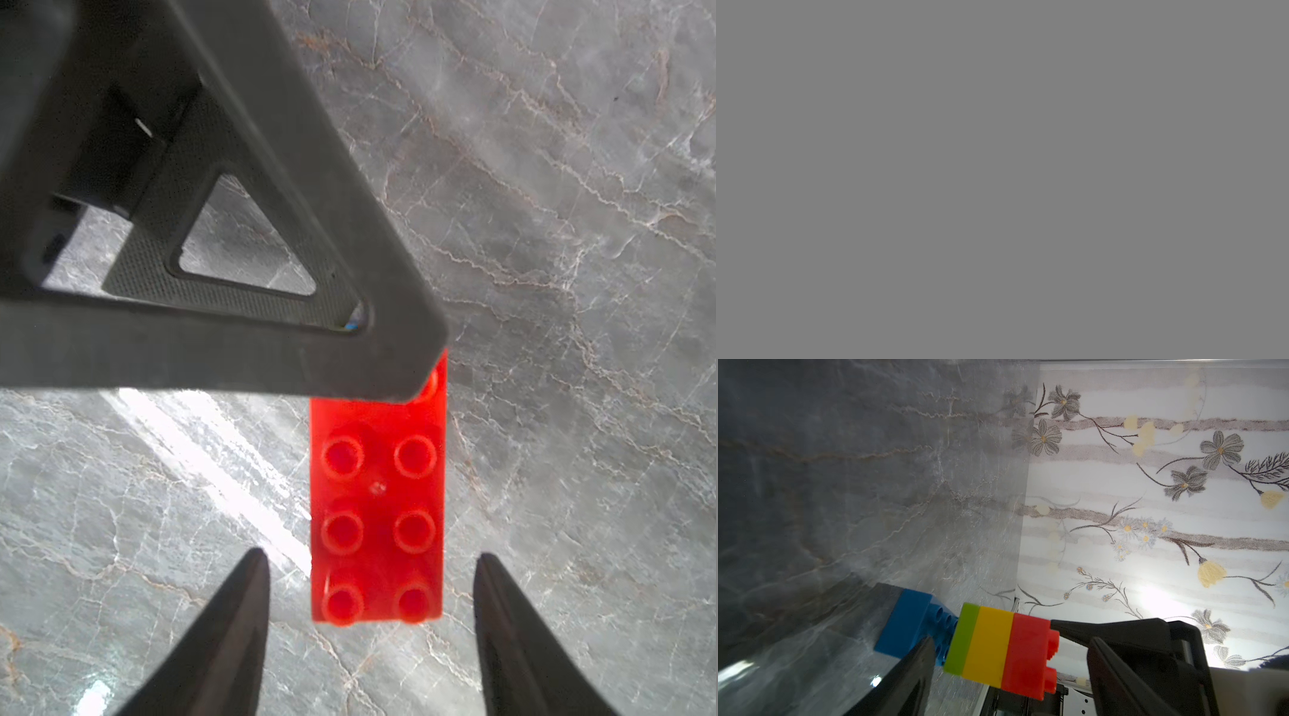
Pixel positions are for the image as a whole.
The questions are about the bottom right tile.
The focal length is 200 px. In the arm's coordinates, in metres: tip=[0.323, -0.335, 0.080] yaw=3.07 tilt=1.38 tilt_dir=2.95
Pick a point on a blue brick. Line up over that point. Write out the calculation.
Blue brick: pixel (906, 624)
Spot straight below the gripper: (1008, 648)
Error right in the image ≈ 0.002 m
Error up in the image ≈ -0.003 m
Image right, in the arm's axes = (cos(yaw), sin(yaw)) = (cos(3.07), sin(3.07)) = (-0.997, 0.072)
Image up, in the arm's axes = (-sin(yaw), cos(yaw)) = (-0.072, -0.997)
Move = error right × image right + error up × image up = 0.002 × (-0.997, 0.072) + (-0.003) × (-0.072, -0.997) = (-0.002, 0.003) m
New position = tip + move = (0.323, -0.335) + (-0.002, 0.003) = (0.321, -0.332) m
Length of the move = √((-0.002)² + 0.003²) = 0.004 m
Already lined up (within 0.02 m)? 0.004 < 0.02, so yes
